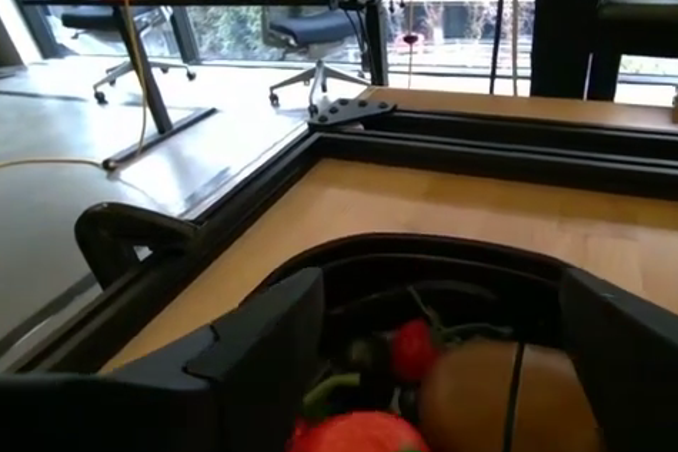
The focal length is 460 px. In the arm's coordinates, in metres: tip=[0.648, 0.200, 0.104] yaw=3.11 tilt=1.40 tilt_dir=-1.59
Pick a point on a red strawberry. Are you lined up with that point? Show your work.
Red strawberry: pixel (363, 438)
Going straight down, the gripper lands: below the image
Error right in the image ≈ -0.026 m
Error up in the image ≈ 0.002 m
Image right, in the arm's axes = (cos(yaw), sin(yaw)) = (cos(3.11), sin(3.11)) = (-1.000, 0.032)
Image up, in the arm's axes = (-sin(yaw), cos(yaw)) = (-0.032, -1.000)
Move = error right × image right + error up × image up = -0.026 × (-1.000, 0.032) + 0.002 × (-0.032, -1.000) = (0.026, -0.003) m
Goal = tip + move = (0.648, 0.200) + (0.026, -0.003) = (0.674, 0.197) m
Distance to move = √(0.026² + (-0.003)²) = 0.026 m
Lined up (within 0.02 m)? 0.026 ≥ 0.02, so no
